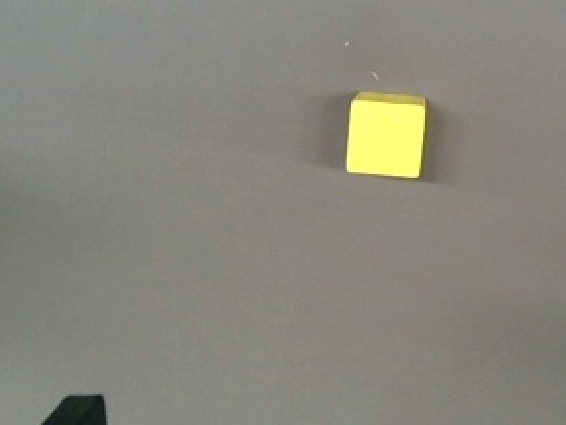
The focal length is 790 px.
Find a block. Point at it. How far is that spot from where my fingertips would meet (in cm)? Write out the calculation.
Where the fingertips would meet: pixel (347, 421), depth ≈ 16.4 cm
Block: pixel (387, 135), depth ≈ 52.9 cm
Ahead = object depth - fingertip depth = 52.9 - 16.4 = 36.5 cm
Right of the fingertips ≈ 0.3 cm
Down from the fingertips ≈ -5.8 cm
Straight-line distance = √(ahead² + right² + down²) = √(36.5² + 0.3² + (-5.8)²) = 37.0 cm
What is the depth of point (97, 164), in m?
0.59
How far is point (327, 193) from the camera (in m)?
0.59
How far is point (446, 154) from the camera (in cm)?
57.7
